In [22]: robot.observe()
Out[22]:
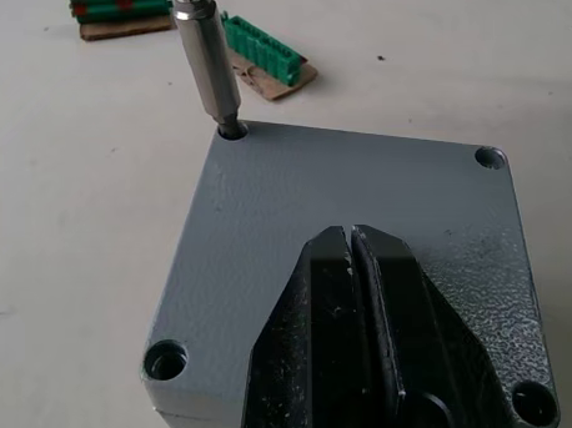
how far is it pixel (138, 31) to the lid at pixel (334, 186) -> Roughly 0.180 m.
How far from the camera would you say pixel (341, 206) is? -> Roughly 0.113 m.
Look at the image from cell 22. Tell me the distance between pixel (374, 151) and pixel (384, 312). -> Roughly 0.063 m.
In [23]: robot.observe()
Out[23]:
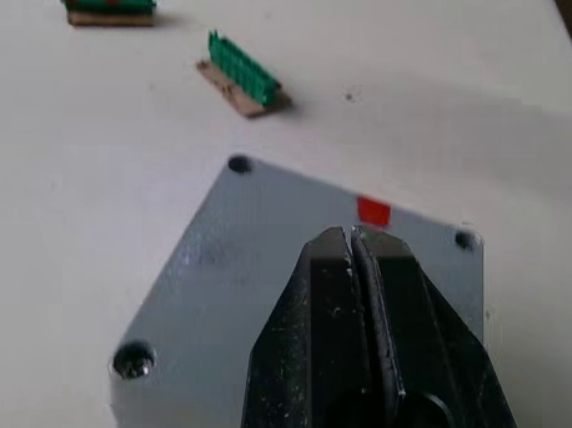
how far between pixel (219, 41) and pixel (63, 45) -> Roughly 0.078 m.
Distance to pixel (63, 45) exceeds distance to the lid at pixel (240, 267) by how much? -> Roughly 0.129 m.
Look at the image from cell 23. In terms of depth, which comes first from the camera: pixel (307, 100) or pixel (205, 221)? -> Pixel (205, 221).
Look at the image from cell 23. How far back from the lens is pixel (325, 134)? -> Roughly 0.240 m.
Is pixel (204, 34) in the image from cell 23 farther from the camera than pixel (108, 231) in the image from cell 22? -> Yes.
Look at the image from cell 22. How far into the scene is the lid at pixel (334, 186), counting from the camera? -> Roughly 0.117 m.
